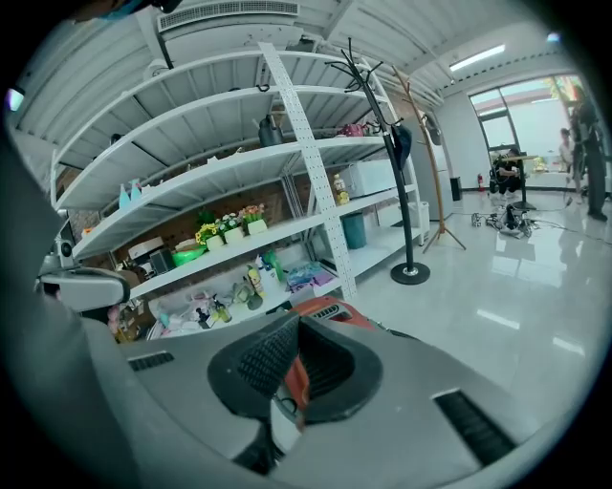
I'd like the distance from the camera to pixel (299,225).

772 millimetres

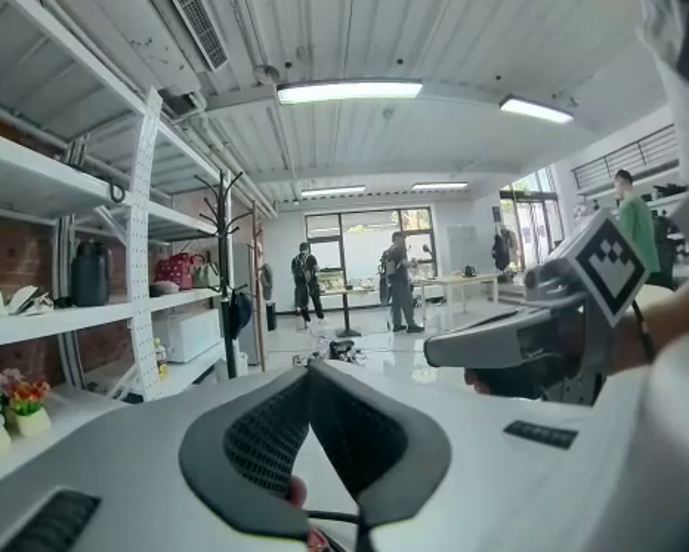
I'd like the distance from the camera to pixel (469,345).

171 millimetres

